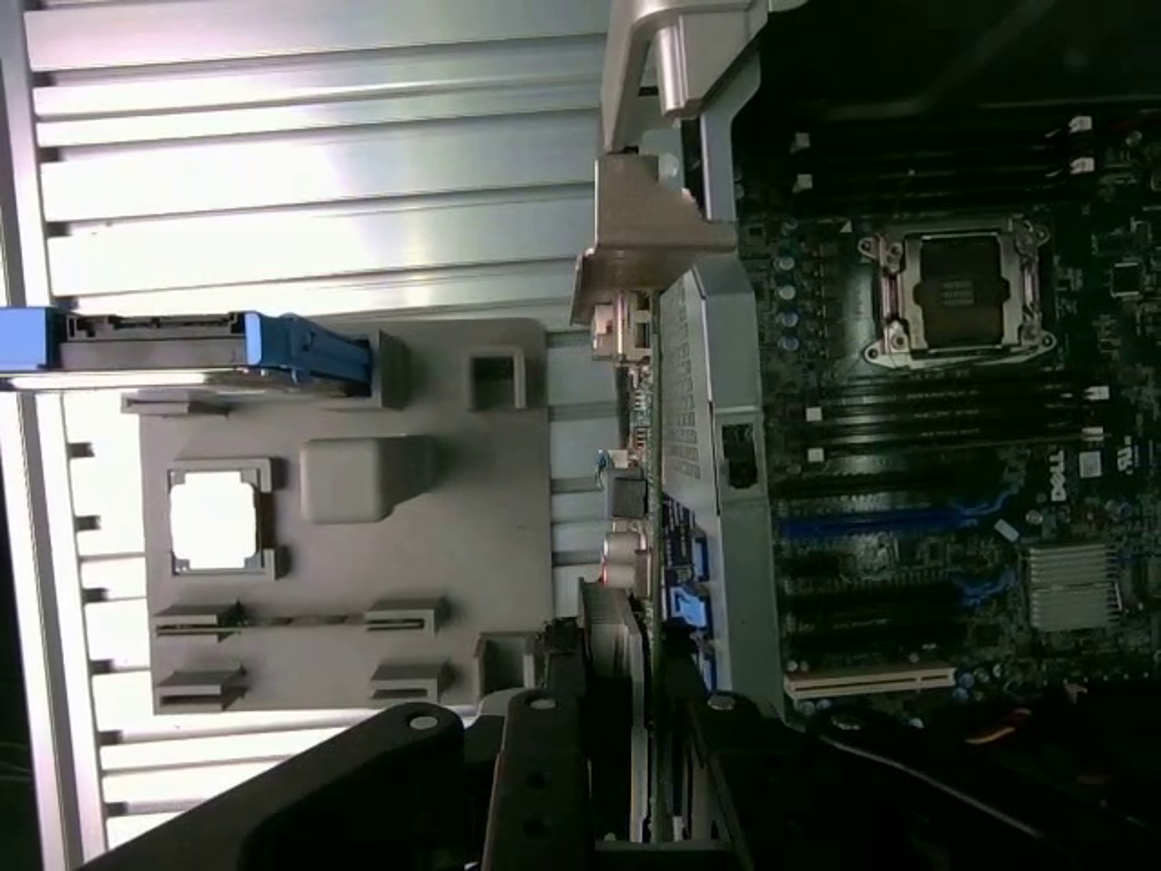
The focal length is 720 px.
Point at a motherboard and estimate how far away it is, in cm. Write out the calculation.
Location: (956, 280)
Endpoints: (946, 124), (989, 700)
Span in the image = √((989 - 946)² + (700 - 124)²) = 578 px
True span ≈ 30.3 cm
Distance = focal length × true span / span in the image = 720 × 30.3 / 578 = 37.7 cm
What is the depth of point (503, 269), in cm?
38.6
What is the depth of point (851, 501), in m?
0.372
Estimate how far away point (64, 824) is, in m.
0.395
